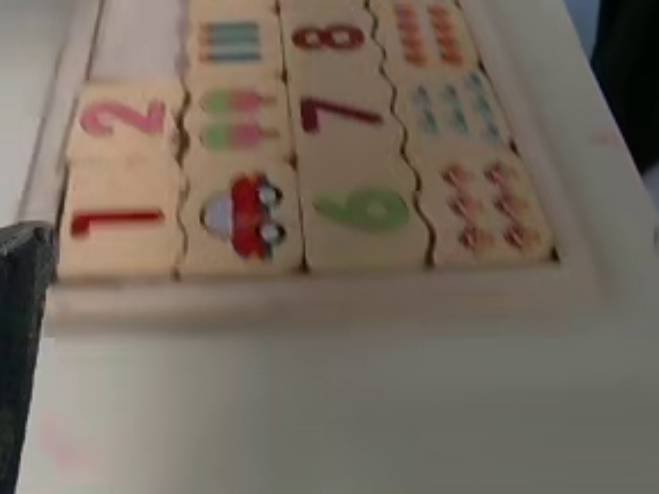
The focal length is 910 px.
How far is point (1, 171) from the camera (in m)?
0.236
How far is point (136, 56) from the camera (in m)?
0.272
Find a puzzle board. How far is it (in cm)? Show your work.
Position in the image: (288, 129)
Edge pixels: (44, 123), (525, 106)
Size in the image = sqrt((525 - 44)**2 + (123 - 106)**2) = 481 px
Actual size ~ 13.4 cm
Depth = focal length * actual size / size in the image = 910 * 13.4 / 481 = 25.4 cm
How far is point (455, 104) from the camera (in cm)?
25.1
